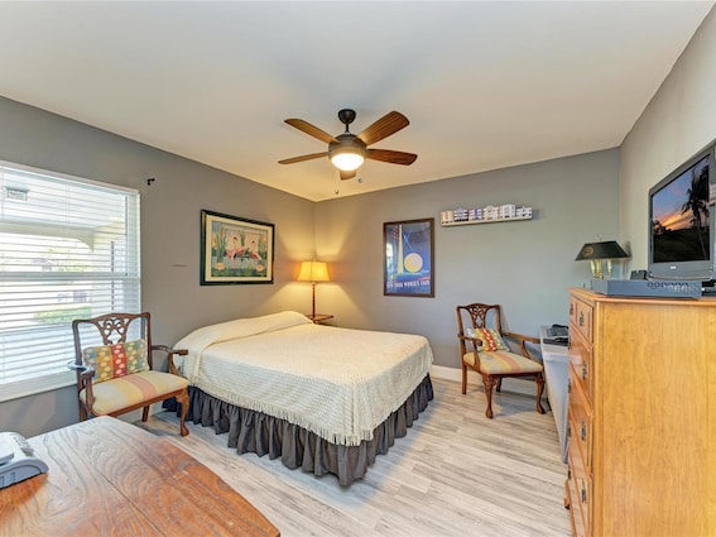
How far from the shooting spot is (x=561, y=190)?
3.38 m

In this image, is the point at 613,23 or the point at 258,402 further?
the point at 258,402

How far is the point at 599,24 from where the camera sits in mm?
1576

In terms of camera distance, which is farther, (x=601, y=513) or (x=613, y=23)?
(x=613, y=23)

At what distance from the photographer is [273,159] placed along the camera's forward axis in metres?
3.30

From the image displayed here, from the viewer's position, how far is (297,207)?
4.69 meters

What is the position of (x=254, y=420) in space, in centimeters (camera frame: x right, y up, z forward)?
(-79, -115, 239)

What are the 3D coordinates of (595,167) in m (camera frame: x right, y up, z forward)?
(2.35, 1.00, 3.21)

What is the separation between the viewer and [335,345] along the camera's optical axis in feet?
9.53

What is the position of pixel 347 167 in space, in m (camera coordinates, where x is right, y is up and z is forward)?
(-0.08, 0.75, 2.37)

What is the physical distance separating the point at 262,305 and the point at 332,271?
124cm

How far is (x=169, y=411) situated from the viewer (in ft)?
9.91

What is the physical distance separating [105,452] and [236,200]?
3.22 metres

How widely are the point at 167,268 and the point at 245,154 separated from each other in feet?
4.48

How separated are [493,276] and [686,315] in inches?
112

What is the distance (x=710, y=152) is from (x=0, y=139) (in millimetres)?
3779

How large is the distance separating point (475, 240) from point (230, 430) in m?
3.19

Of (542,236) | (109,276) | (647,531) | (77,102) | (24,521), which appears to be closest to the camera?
(24,521)

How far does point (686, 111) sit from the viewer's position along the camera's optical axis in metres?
1.74

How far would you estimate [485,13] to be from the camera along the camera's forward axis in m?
1.50

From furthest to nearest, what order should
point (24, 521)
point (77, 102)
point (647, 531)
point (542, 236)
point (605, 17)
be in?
point (542, 236) > point (77, 102) > point (605, 17) > point (647, 531) > point (24, 521)

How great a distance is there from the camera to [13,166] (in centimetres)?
214

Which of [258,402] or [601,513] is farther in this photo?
[258,402]
